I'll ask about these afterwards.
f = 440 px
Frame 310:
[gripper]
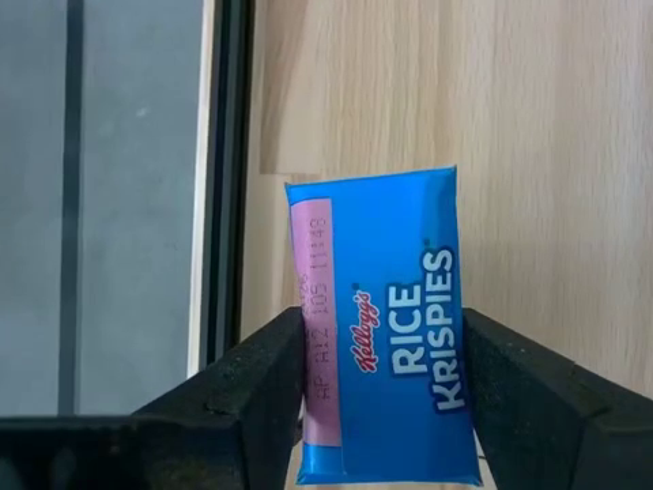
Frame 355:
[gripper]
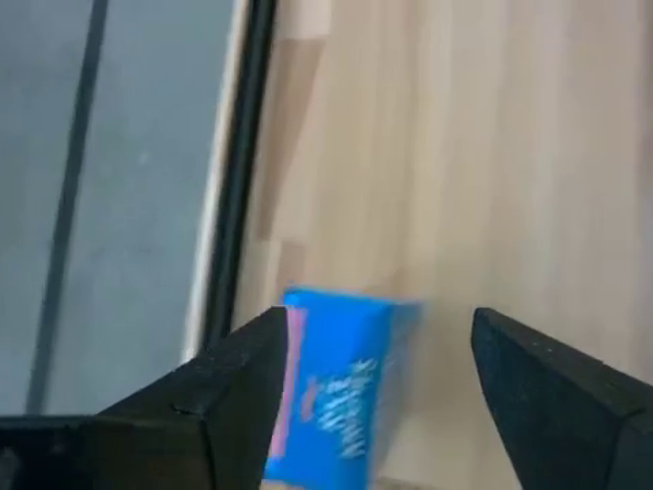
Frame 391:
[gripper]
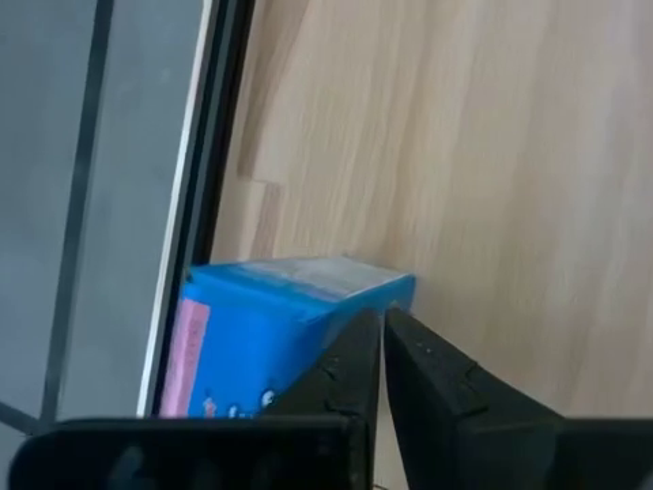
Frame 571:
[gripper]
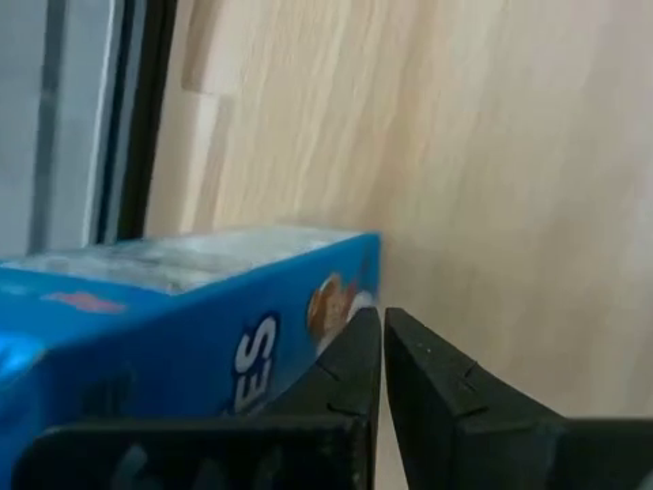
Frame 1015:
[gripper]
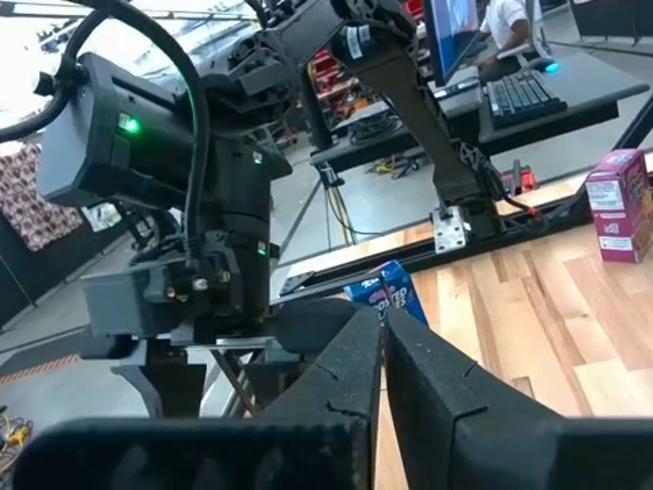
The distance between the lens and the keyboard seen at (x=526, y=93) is 110.5 cm.
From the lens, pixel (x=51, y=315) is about 472.8 cm away.
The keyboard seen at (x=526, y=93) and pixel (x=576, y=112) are 18.3 cm apart.
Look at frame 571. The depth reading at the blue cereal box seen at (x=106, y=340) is 5.5 cm.
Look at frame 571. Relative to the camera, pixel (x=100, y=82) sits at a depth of 22.5 cm.
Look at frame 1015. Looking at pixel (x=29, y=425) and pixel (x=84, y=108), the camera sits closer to pixel (x=84, y=108).
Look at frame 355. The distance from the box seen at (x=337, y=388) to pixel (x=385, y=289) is 13.7 cm.
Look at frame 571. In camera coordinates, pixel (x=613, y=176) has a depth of 12.7 cm.
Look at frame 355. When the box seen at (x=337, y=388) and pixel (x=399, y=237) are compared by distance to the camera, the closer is the box seen at (x=337, y=388).
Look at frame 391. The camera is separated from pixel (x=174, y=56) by 133.7 cm.
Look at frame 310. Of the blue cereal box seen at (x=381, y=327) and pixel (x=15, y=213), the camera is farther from pixel (x=15, y=213).
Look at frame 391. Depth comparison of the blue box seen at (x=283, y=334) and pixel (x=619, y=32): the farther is pixel (x=619, y=32).
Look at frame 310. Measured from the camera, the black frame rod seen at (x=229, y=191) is 29.4 cm away.
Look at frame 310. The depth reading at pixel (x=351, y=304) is 9.7 cm.
